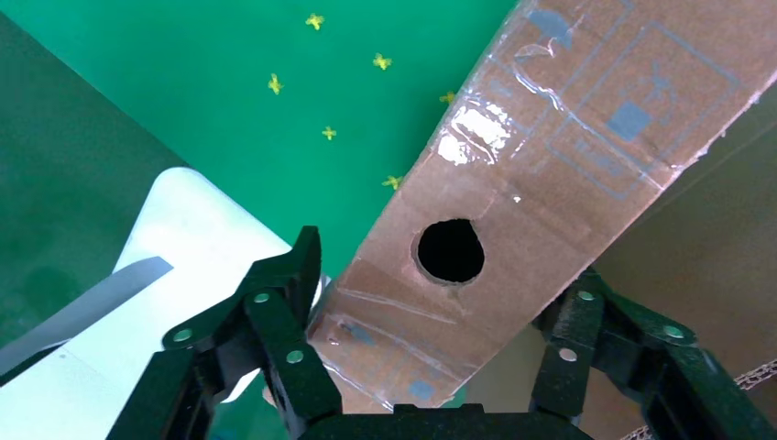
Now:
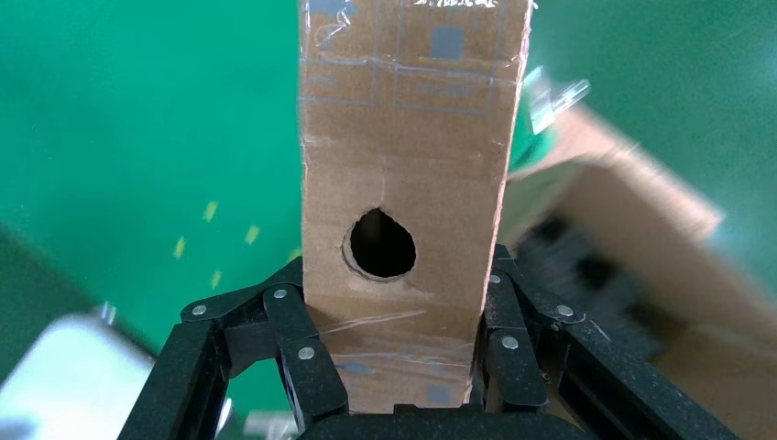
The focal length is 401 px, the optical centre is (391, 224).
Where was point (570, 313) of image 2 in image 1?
on the gripper
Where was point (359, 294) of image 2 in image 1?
moved
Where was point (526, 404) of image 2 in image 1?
on the gripper
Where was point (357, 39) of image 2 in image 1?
moved
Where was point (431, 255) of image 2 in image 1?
moved
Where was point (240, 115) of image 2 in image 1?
out of view
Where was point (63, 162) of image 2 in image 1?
out of view
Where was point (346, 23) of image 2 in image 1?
moved
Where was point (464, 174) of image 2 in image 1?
moved
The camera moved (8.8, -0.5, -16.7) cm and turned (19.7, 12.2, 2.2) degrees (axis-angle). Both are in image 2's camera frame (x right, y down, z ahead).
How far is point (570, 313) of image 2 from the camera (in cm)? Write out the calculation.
Same point in image 1: it moves with the camera, so can't triangulate
Depth ≈ 10.4 cm
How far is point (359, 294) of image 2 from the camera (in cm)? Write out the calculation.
Same point in image 1: it moved, so can't triangulate
Depth ≈ 10.7 cm
